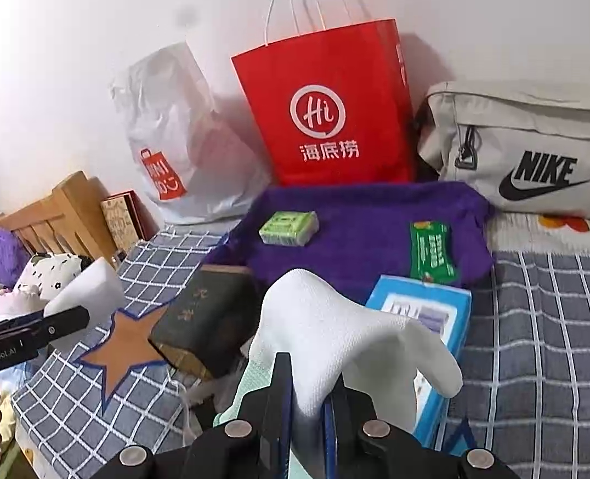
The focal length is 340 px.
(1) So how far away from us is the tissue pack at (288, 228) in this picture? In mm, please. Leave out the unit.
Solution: 470
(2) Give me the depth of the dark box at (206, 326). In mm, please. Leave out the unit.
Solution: 319
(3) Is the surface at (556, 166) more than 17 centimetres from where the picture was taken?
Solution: Yep.
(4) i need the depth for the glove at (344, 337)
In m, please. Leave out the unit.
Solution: 0.101
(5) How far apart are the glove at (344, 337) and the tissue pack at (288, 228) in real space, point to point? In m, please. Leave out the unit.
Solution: 0.372
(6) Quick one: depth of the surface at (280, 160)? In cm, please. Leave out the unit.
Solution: 56.0
